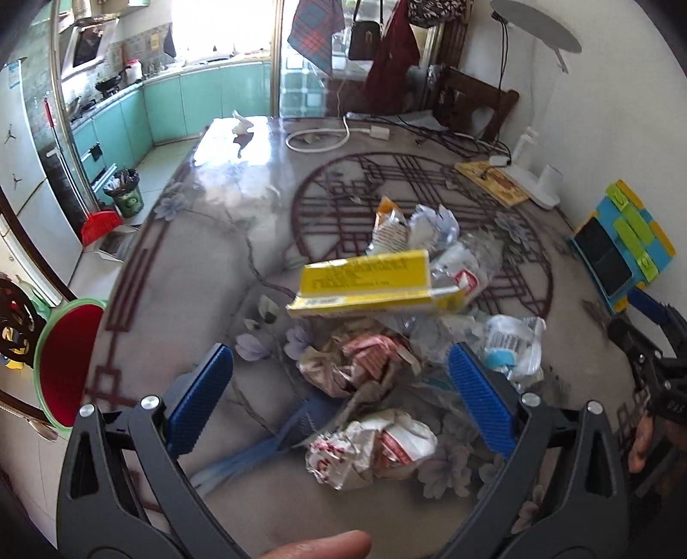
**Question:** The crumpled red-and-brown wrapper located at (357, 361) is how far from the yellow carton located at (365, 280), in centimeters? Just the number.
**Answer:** 7.3

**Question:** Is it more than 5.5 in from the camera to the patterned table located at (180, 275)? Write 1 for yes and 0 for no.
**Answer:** 1

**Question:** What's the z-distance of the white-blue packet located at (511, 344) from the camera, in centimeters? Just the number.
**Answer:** 18.3

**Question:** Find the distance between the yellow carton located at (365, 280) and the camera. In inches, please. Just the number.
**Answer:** 8.6

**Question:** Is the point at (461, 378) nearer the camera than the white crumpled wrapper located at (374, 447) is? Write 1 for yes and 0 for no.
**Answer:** 1

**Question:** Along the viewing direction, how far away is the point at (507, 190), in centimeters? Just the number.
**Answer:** 47.5

